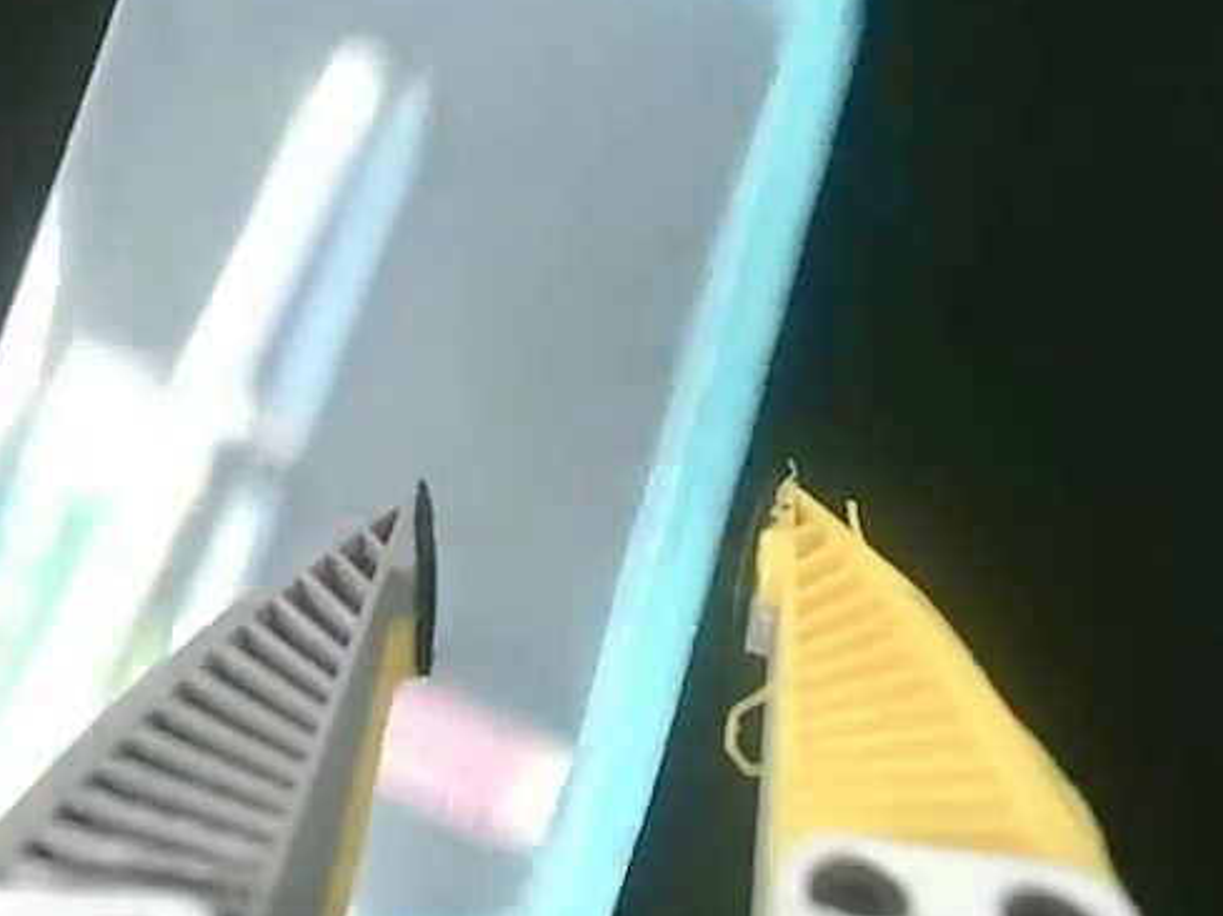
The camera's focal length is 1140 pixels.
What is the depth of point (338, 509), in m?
0.217
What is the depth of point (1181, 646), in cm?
20.8
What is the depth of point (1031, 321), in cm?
22.3
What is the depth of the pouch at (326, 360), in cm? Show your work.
True span ≈ 14.8 cm
Edge pixels: (21, 277), (735, 472)
Span in pixels = √((735 - 21)² + (472 - 277)²) = 740 px
Distance = focal length · true span / span in pixels = 1140 · 14.8 / 740 = 22.8 cm
